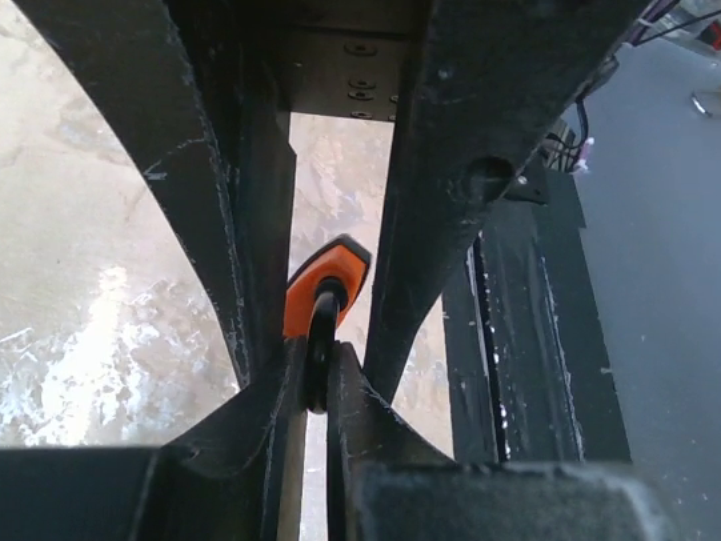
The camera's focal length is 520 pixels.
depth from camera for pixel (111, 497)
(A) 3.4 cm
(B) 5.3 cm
(A) 3.4 cm
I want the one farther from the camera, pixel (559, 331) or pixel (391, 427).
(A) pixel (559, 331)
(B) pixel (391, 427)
(A) pixel (559, 331)
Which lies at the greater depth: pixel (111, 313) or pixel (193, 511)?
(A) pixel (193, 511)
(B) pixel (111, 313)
(B) pixel (111, 313)
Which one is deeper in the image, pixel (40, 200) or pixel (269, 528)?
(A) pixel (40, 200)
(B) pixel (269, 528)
(A) pixel (40, 200)
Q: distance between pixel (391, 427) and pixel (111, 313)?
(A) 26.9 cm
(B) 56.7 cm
(A) 26.9 cm
